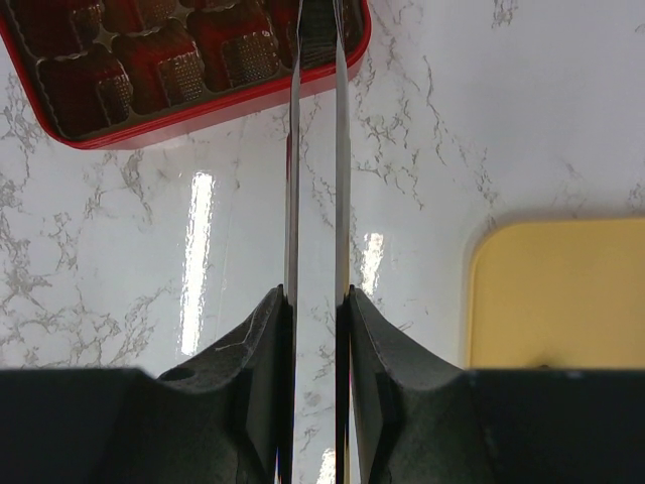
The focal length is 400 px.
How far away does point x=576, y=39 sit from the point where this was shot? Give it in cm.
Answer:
24.6 cm
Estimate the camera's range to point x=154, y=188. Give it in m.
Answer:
0.273 m
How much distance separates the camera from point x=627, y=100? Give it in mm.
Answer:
253 mm
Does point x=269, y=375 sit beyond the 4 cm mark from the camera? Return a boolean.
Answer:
true
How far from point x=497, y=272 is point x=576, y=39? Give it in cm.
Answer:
15.7 cm
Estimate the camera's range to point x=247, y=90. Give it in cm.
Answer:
20.3 cm
